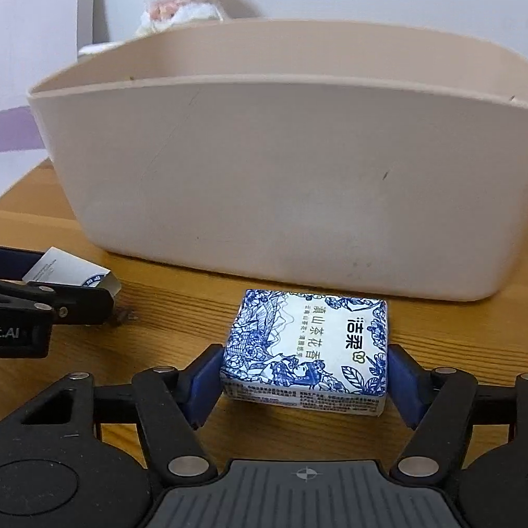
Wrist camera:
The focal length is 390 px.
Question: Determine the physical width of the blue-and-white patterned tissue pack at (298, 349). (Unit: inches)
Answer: 2.2in

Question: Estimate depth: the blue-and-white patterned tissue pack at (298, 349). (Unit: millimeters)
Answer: 134mm

